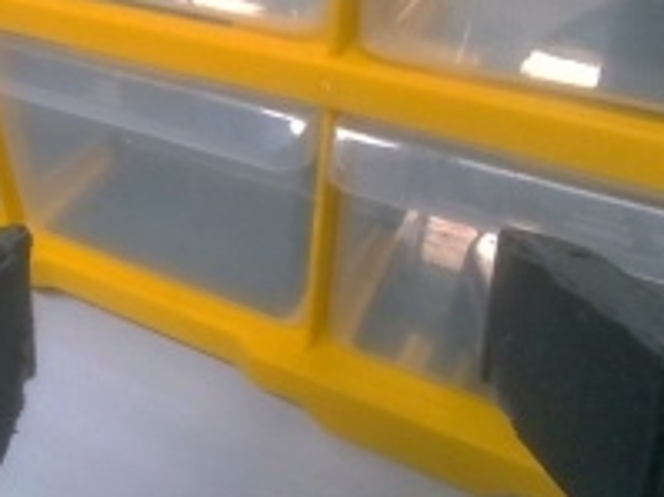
Query: Does the point at [101, 231] appear closer to the camera than the point at [495, 278] in this picture?
Result: No.
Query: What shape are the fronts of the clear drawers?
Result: They are roughly rectangular with rounded corners.
Query: Judge whether the organizer at [355, 75] lies more than 2.9 inches away from the camera.
Result: Yes.
Query: Measure how far the point at [622, 388] and the organizer at [355, 75] are from each other. Use inches.
Result: Approximately 3.9 inches.
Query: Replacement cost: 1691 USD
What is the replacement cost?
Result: 1691 USD
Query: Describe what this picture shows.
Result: A close, slightly blurry view of a yellow frame with clear plastic drawers on a pale surface, with two dark gripper fingers at the edges.
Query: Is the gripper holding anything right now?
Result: No, there is nothing between the gripper's fingers.
